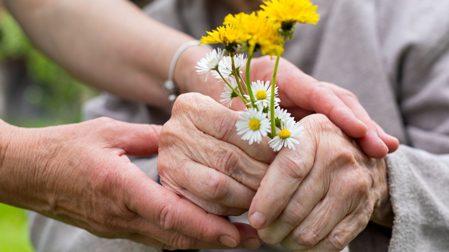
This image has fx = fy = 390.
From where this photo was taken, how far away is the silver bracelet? 32.1 cm
